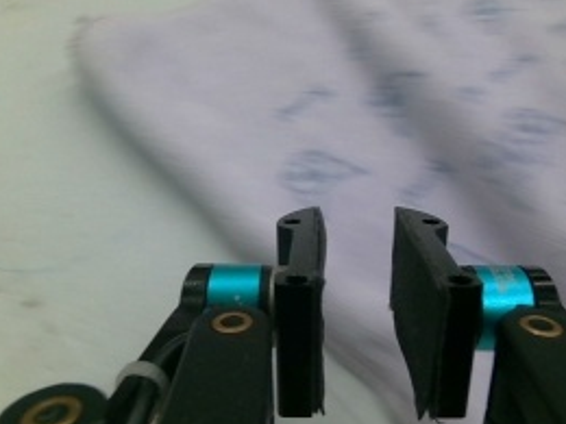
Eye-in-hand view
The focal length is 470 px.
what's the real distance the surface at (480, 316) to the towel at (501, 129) About 14.2 centimetres.
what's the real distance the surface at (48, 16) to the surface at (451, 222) About 20.6 centimetres.
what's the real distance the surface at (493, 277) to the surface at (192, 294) About 5.3 centimetres.
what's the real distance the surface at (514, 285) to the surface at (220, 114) About 14.4 centimetres.
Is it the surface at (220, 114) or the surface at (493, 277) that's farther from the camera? The surface at (220, 114).
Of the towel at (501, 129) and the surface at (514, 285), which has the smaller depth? The surface at (514, 285).
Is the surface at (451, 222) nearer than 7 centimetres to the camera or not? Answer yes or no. No.
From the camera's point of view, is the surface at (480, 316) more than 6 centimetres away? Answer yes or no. Yes.
